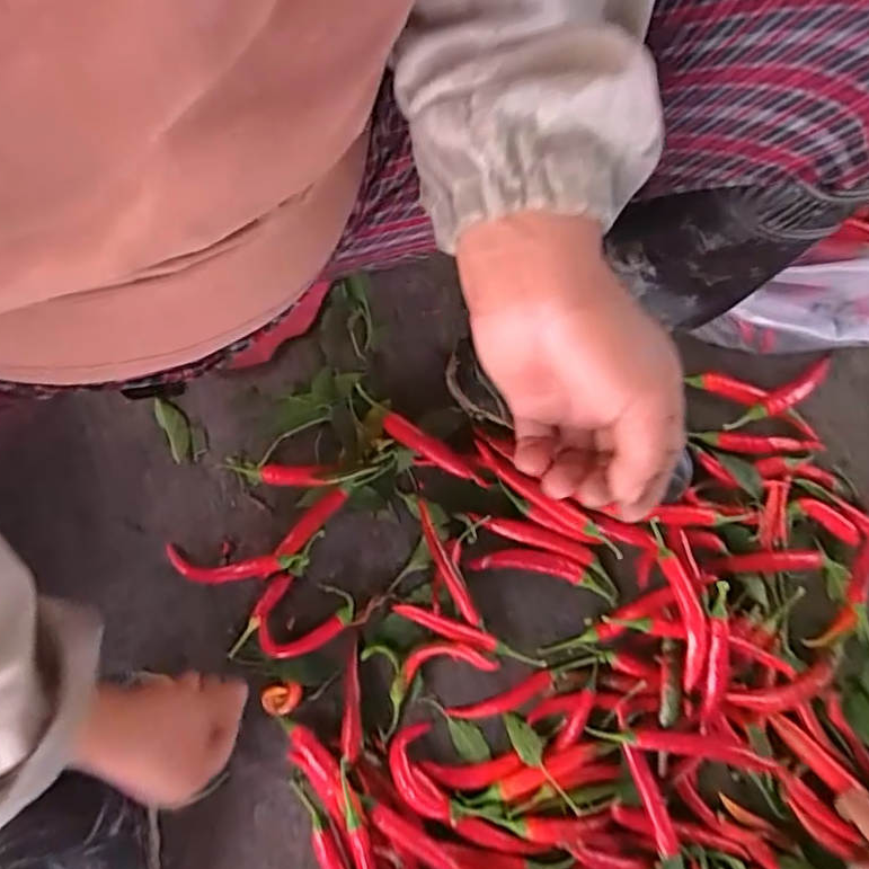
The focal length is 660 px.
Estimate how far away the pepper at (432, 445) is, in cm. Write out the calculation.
Opposite edges: (379, 419), (485, 486)
Real span ≈ 11.9 cm
Span in pixels = √((485 − 379)² + (486 − 419)²) = 125 px
Distance from the camera = focal length × real span / span in pixels = 660 × 11.9 / 125 = 62.8 cm
